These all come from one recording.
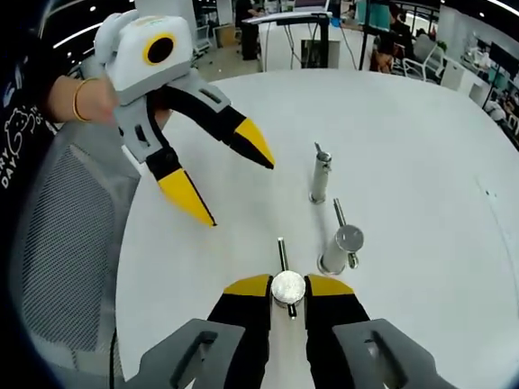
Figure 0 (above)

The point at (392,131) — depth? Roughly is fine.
10 inches
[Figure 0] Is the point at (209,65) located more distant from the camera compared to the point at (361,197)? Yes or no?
Yes
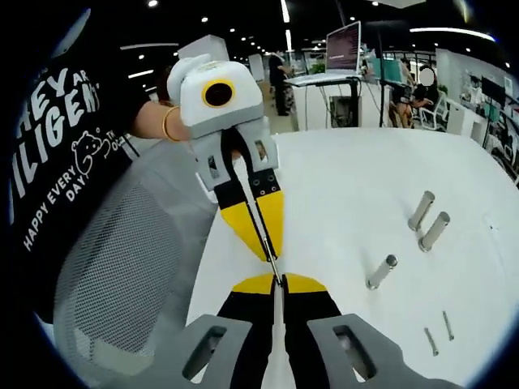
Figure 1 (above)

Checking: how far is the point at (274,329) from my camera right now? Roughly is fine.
6 inches
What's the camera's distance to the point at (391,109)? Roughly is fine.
58 inches
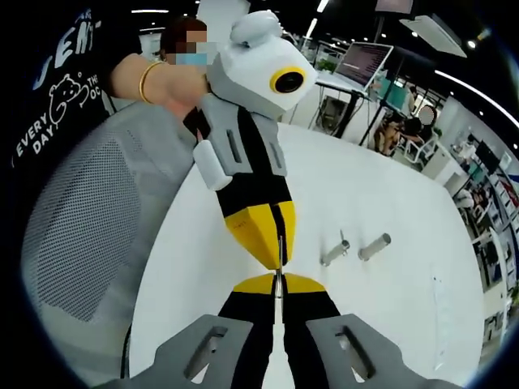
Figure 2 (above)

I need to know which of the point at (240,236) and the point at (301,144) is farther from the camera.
The point at (301,144)
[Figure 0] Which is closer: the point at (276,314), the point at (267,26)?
The point at (276,314)
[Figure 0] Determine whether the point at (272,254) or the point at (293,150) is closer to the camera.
The point at (272,254)
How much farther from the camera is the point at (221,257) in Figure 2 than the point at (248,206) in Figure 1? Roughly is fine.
4 inches
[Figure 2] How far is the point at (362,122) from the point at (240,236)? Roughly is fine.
86 inches
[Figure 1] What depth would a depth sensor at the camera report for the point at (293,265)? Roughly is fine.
8 inches
